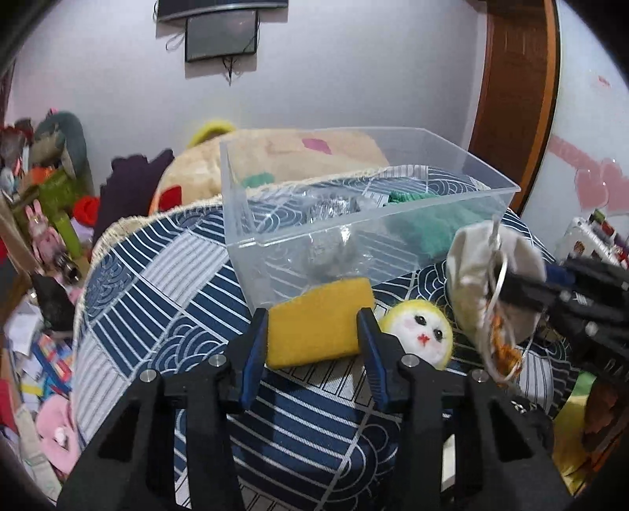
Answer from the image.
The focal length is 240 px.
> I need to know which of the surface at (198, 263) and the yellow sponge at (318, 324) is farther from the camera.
the surface at (198, 263)
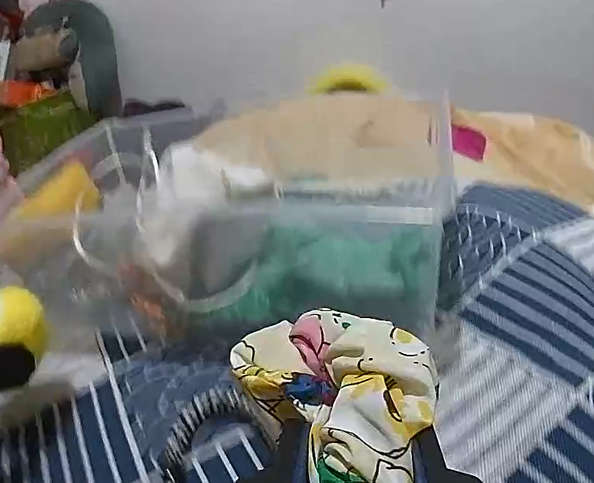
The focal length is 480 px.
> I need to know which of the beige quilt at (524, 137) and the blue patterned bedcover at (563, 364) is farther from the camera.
the beige quilt
